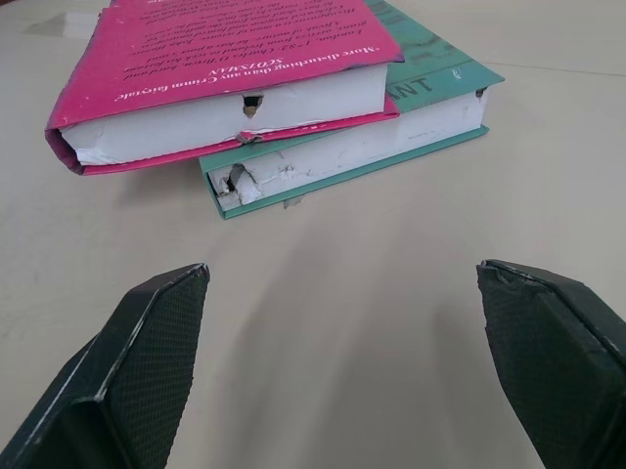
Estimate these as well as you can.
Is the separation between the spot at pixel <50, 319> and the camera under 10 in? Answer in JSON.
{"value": true}

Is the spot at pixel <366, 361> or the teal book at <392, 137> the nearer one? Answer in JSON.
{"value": "spot at pixel <366, 361>"}

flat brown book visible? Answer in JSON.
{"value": false}

